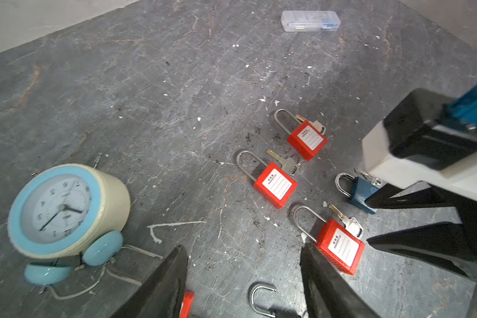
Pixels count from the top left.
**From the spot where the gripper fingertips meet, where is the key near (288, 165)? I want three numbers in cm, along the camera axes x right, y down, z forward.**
(6.6, -3.5, 17.3)

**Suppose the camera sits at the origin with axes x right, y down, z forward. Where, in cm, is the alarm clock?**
(-16.9, 4.7, 17.8)

